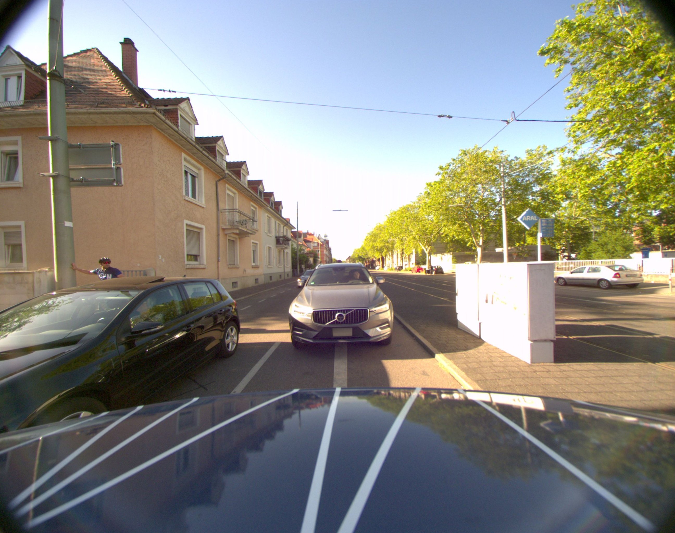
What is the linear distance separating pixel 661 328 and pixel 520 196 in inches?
996

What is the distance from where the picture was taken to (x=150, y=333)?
3.00 meters

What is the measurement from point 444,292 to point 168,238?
44.0 feet

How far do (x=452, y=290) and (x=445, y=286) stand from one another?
2.38 m

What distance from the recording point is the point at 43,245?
30.3ft

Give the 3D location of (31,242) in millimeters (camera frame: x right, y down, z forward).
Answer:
(-11969, -1022, 9246)

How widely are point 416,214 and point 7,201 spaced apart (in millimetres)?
45329

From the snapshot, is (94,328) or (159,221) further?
(159,221)

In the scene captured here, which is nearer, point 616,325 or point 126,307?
point 126,307

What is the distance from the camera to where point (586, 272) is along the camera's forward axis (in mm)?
14836

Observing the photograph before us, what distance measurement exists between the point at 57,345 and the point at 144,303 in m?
1.50

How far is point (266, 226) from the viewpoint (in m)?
23.0

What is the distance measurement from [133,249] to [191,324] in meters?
8.54

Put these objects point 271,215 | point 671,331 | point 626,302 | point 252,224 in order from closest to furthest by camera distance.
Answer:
point 671,331, point 626,302, point 252,224, point 271,215

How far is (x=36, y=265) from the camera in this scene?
9.26 m

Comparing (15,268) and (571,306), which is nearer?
(571,306)

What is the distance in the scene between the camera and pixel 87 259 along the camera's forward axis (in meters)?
9.12

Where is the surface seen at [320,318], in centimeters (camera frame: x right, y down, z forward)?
(-29, 79, 382)

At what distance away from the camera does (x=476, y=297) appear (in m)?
4.44

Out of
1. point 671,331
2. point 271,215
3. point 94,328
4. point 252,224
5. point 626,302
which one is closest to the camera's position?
point 94,328

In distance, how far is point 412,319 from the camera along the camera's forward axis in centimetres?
676

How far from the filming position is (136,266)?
365 inches

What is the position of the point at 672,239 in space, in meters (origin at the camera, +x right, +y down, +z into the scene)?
(55.51, -4.95, 39.45)
